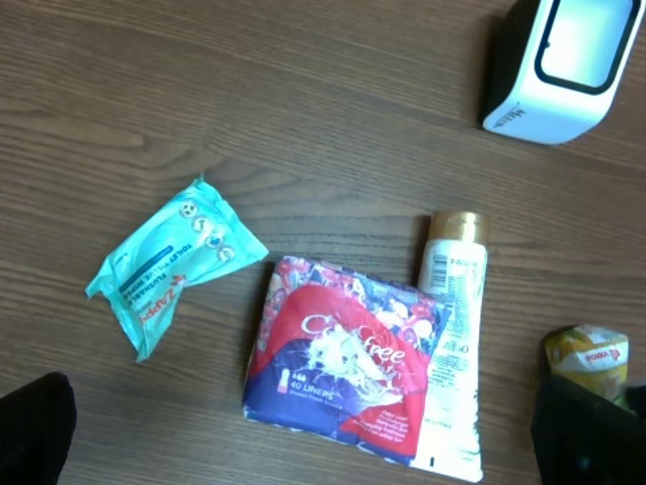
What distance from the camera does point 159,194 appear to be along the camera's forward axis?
0.35 metres

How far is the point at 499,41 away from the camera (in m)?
0.42

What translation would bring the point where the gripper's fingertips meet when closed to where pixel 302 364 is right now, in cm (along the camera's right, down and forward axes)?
(-0.7, 4.9, 20.4)

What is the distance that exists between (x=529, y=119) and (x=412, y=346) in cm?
22.8

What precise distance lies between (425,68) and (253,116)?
0.555 ft

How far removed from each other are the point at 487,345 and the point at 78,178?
14.81 inches

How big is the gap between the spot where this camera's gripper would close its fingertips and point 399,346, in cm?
22.6

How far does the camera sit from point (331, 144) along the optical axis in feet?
1.26

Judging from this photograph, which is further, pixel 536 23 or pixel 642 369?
pixel 642 369

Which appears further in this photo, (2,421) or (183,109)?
(183,109)

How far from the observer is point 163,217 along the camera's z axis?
321mm

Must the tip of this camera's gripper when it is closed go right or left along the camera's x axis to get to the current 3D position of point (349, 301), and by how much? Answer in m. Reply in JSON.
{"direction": "right", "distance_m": 0.025}

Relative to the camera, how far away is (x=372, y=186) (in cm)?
39.0

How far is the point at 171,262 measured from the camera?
1.050 feet

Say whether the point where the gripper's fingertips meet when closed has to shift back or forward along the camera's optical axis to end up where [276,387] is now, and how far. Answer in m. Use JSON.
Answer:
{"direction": "forward", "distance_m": 0.205}

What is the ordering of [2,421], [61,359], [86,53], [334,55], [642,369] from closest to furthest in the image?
[2,421], [61,359], [86,53], [334,55], [642,369]

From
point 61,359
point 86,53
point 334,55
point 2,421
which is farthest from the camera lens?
point 334,55

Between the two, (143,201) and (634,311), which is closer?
(143,201)

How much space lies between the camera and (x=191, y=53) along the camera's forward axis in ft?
1.20

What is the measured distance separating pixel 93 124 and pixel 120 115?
0.074ft

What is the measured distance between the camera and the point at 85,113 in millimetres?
341

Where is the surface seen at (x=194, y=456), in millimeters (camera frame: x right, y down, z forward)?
(-101, 168, 336)

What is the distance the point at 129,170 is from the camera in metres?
0.34

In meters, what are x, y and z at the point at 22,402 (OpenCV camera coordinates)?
(-0.054, 0.029, 0.075)

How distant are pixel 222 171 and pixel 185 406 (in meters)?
0.19

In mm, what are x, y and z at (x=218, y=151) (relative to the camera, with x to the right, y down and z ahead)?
(-88, -76, 363)

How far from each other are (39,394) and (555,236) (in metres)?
0.44
